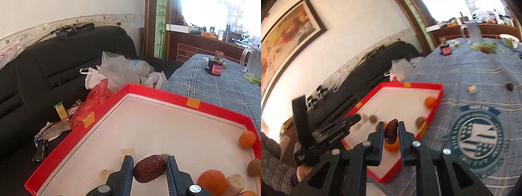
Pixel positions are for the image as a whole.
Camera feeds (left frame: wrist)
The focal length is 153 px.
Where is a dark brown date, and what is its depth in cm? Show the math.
Pixel: (150, 168)
Edges: (144, 158), (155, 179)
Size in pixels = sqrt((155 - 144)**2 + (179 - 158)**2) = 24 px
Actual size ~ 1.9 cm
Depth = focal length * actual size / size in pixels = 153 * 1.9 / 24 = 12.1 cm
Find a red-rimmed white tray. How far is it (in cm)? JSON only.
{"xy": [223, 111], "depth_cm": 26.9}
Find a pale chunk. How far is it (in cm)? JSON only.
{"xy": [235, 183], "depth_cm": 13.7}
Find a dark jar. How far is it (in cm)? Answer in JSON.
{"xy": [215, 66], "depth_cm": 48.8}
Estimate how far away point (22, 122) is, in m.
0.597
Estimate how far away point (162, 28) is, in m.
1.334
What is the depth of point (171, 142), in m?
0.217
